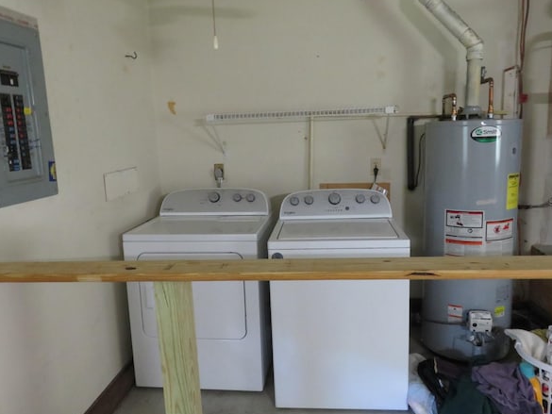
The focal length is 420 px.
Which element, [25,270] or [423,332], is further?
[423,332]

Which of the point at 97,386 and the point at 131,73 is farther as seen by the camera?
the point at 131,73

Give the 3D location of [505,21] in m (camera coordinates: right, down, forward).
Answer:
(1.35, -1.10, 2.44)

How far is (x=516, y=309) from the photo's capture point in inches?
106

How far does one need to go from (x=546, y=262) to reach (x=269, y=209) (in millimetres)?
1647

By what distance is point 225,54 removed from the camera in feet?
8.66

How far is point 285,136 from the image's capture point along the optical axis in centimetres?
269

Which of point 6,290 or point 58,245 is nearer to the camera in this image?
point 6,290

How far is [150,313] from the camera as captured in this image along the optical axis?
214cm

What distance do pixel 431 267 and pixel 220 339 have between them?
1387 millimetres

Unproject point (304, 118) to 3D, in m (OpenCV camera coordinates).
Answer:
(0.18, -0.56, 2.66)

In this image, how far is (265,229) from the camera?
223cm

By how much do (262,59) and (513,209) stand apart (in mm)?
1684

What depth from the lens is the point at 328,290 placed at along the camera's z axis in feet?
6.24

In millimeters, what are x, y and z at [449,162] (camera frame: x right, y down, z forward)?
(902, -231, 2166)

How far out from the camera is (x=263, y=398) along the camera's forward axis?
216 centimetres

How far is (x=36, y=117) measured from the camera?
1.58 metres

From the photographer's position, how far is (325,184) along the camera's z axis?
2704 millimetres

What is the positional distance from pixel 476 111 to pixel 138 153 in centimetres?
188

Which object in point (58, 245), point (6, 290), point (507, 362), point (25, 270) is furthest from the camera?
point (507, 362)

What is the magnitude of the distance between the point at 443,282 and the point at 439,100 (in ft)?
3.61

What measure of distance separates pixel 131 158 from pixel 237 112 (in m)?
0.72

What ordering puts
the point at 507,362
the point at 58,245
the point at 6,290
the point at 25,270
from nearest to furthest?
1. the point at 25,270
2. the point at 6,290
3. the point at 58,245
4. the point at 507,362
